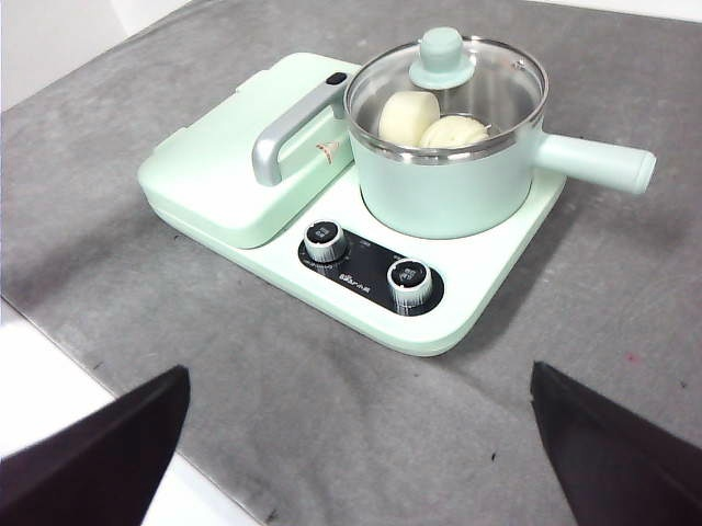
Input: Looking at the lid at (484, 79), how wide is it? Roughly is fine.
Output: 100 millimeters
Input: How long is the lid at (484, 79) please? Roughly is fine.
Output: 154 millimeters
